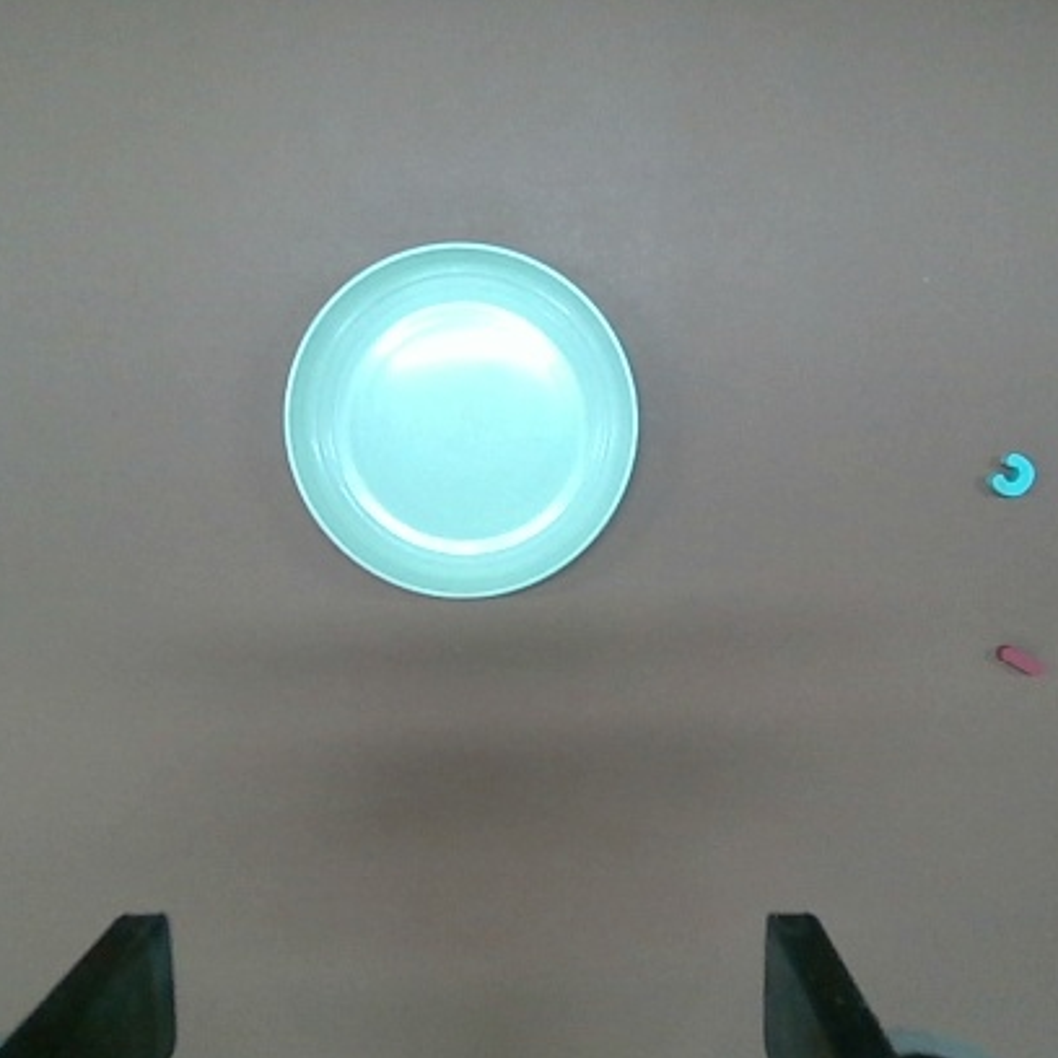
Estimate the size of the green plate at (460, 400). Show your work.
True span ≈ 19.7 cm
Edges: (461, 245), (461, 597)
Span in pixels = 597 − 245 = 352 px
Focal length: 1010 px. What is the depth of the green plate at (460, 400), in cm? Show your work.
Depth = focal length × true span ÷ span in pixels = 1010 × 19.7 ÷ 352 = 56.5 cm
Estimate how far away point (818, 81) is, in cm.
56.1
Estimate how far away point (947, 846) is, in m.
0.627
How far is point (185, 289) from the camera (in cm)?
57.5
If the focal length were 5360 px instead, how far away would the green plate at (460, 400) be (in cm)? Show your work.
Depth = focal length × true span ÷ span in pixels = 5360 × 19.7 ÷ 352 = 300.0 cm
